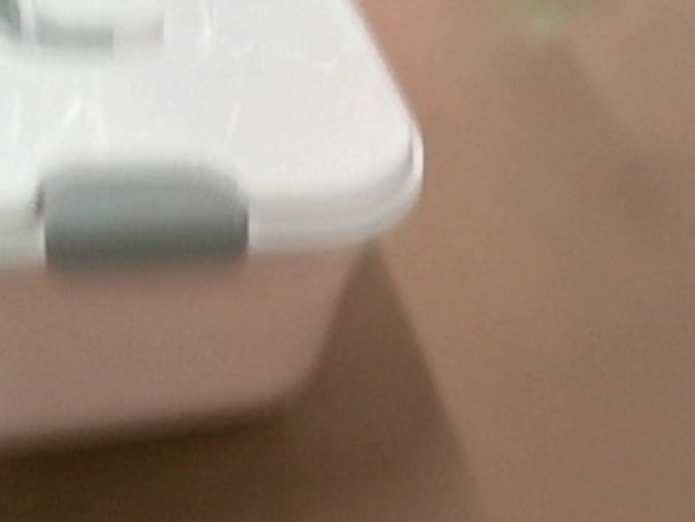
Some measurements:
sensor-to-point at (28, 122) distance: 0.367m
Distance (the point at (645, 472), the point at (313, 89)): 0.261m
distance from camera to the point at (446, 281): 0.576m
